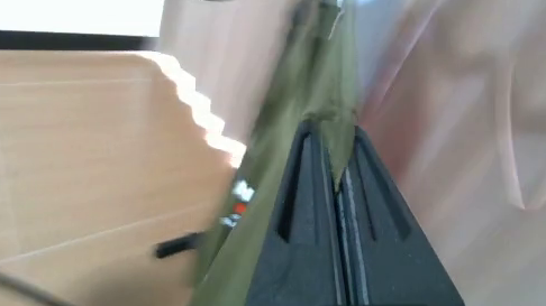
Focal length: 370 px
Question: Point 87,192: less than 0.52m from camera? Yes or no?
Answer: no

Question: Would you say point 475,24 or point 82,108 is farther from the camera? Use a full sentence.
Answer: For point 475,24 versus point 82,108, the deeper object is point 82,108.

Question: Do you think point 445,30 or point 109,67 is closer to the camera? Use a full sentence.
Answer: For point 445,30 versus point 109,67, closer to the camera is point 445,30.

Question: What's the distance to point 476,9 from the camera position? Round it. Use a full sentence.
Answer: The depth at point 476,9 is 0.61m.

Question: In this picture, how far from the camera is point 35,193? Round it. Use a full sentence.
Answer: The range from the camera to point 35,193 is 1.18m.

